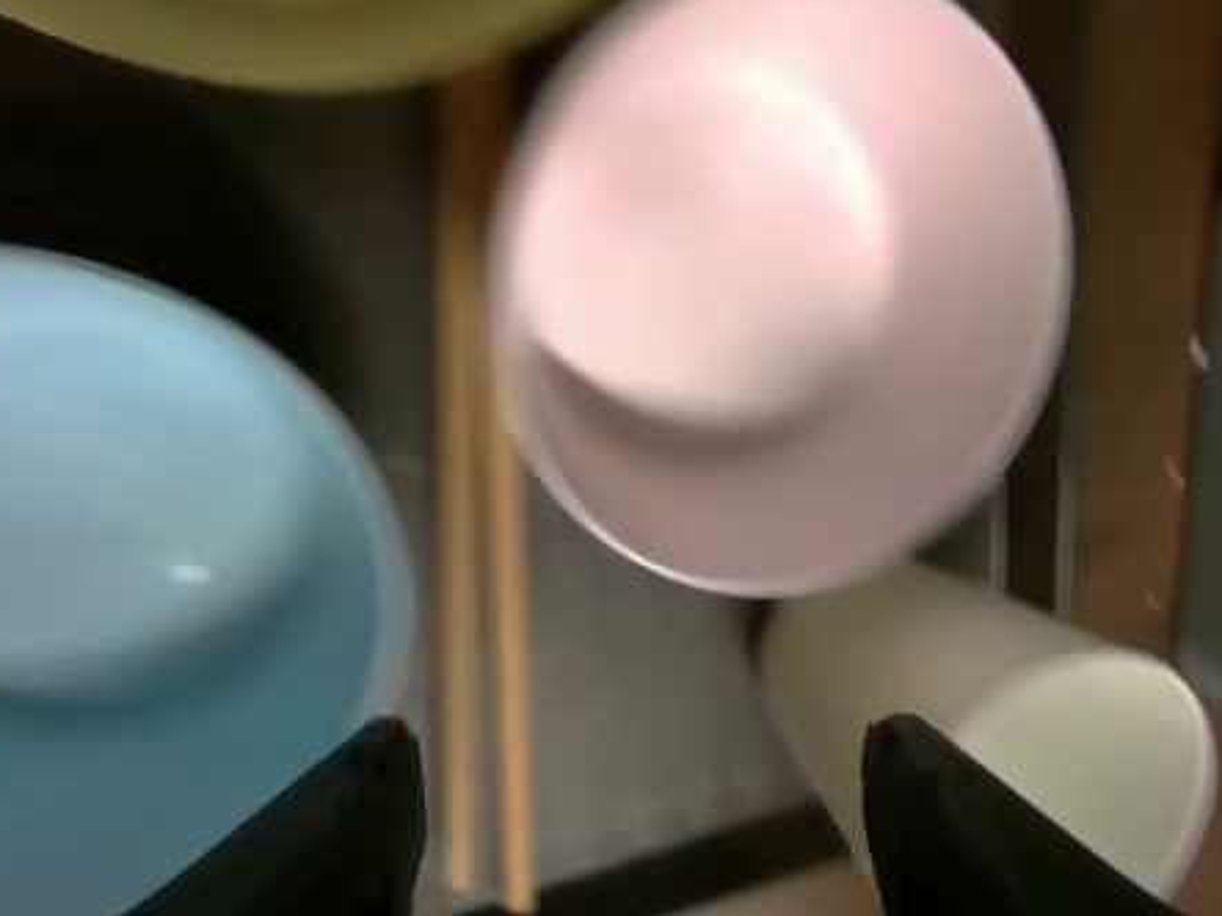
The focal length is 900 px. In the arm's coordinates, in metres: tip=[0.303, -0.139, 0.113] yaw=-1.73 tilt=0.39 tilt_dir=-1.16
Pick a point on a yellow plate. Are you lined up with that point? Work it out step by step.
Yellow plate: pixel (277, 17)
Where the gripper would land: (462, 472)
Error right in the picture ≈ -0.032 m
Error up in the picture ≈ 0.090 m
Picture right, in the arm's axes = (cos(yaw), sin(yaw)) = (cos(-1.73), sin(-1.73)) = (-0.159, -0.987)
Picture up, in the arm's axes = (-sin(yaw), cos(yaw)) = (0.987, -0.159)
Move = error right × picture right + error up × picture up = -0.032 × (-0.159, -0.987) + 0.090 × (0.987, -0.159) = (0.094, 0.017) m
New position = tip + move = (0.303, -0.139) + (0.094, 0.017) = (0.397, -0.122) m
Distance to move = √(0.094² + 0.017²) = 0.096 m
Lined up (within 0.02 m)? 0.096 ≥ 0.02, so no
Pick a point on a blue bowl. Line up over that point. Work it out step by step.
Blue bowl: pixel (81, 600)
Where the gripper would land: (462, 472)
Error right in the picture ≈ -0.080 m
Error up in the picture ≈ -0.022 m
Picture right, in the arm's axes = (cos(yaw), sin(yaw)) = (cos(-1.73), sin(-1.73)) = (-0.159, -0.987)
Picture up, in the arm's axes = (-sin(yaw), cos(yaw)) = (0.987, -0.159)
Move = error right × picture right + error up × picture up = -0.080 × (-0.159, -0.987) + (-0.022) × (0.987, -0.159) = (-0.009, 0.082) m
New position = tip + move = (0.303, -0.139) + (-0.009, 0.082) = (0.294, -0.057) m
Distance to move = √((-0.009)² + 0.082²) = 0.082 m
Lined up already (within 0.02 m)? 0.082 ≥ 0.02, so no
